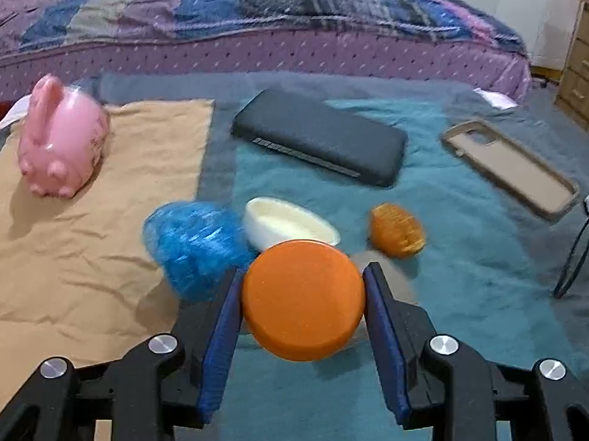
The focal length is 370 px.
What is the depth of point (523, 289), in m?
0.22
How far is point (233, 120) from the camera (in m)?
0.33
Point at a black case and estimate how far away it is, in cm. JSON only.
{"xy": [296, 125], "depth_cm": 33.4}
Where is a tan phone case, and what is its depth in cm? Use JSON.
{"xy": [507, 163], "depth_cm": 33.6}
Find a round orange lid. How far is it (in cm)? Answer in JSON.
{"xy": [303, 294], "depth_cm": 10.6}
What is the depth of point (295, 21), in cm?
81.3
